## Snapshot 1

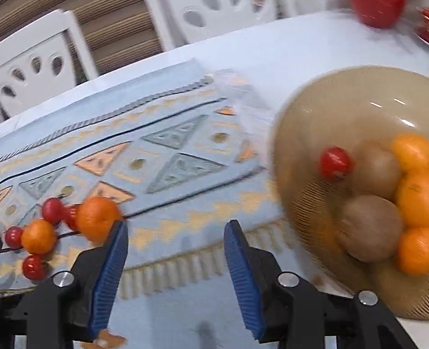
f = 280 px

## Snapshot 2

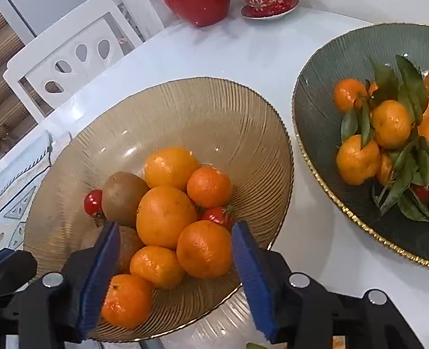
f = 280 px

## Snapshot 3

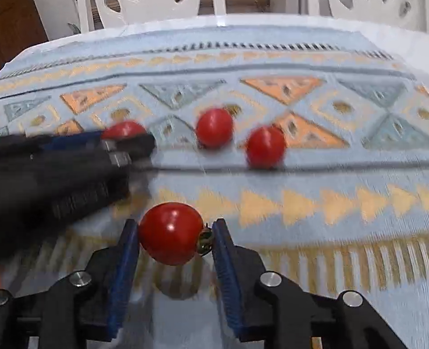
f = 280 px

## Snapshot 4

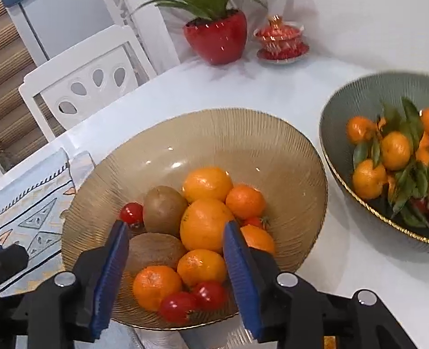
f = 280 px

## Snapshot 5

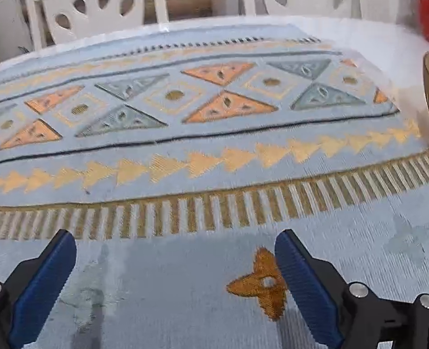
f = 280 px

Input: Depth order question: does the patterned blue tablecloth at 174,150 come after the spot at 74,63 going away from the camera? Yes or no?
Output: No.
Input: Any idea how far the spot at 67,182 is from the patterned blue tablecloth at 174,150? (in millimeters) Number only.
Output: 88
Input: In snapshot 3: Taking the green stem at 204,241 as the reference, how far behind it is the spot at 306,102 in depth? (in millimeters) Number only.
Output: 110
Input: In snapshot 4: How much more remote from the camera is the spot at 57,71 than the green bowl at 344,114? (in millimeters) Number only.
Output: 319
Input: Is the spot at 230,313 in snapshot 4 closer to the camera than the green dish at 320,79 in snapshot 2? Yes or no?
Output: Yes.
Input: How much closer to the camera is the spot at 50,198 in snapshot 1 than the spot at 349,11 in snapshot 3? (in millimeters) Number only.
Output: 212
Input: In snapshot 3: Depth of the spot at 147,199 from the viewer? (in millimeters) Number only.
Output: 177
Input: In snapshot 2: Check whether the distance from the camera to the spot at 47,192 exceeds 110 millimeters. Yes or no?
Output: Yes.
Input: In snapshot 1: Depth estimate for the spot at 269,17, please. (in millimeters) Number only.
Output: 623
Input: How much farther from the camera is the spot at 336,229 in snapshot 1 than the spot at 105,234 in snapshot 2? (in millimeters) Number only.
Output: 126
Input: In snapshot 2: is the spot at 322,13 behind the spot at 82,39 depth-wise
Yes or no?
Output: No.
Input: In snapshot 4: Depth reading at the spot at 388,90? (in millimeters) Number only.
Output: 308
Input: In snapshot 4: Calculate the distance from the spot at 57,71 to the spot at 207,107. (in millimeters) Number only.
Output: 450
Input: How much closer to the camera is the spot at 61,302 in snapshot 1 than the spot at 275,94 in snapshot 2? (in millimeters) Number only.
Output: 281
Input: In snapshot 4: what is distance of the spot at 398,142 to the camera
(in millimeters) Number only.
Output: 227
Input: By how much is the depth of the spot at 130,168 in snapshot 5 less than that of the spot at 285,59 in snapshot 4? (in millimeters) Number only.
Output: 319
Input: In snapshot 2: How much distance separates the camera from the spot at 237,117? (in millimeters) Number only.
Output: 265
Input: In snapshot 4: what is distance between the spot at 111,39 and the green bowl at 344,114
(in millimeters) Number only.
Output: 650
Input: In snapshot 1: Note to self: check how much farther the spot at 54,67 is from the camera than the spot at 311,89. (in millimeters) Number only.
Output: 358
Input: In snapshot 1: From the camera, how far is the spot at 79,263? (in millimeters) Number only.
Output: 85
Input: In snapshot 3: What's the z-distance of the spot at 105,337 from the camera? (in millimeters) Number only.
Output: 63
